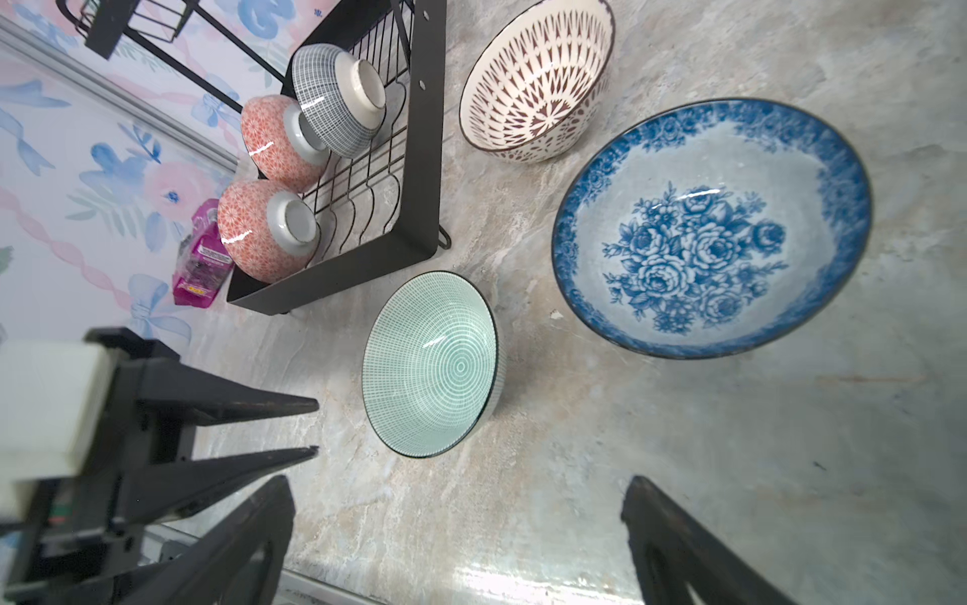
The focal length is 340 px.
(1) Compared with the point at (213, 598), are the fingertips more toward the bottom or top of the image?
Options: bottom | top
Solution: top
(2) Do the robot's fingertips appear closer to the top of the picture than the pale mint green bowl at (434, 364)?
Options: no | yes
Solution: no
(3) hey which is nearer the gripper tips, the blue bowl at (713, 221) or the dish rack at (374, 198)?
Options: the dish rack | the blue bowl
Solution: the blue bowl
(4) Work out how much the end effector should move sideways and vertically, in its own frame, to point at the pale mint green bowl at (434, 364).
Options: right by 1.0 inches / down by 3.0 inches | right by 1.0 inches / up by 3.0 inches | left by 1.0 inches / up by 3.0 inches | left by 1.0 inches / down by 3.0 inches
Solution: left by 1.0 inches / down by 3.0 inches
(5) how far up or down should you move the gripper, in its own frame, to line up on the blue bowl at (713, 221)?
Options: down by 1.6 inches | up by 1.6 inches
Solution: up by 1.6 inches
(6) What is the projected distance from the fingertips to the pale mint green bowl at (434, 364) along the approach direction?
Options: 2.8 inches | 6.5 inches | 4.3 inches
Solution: 6.5 inches
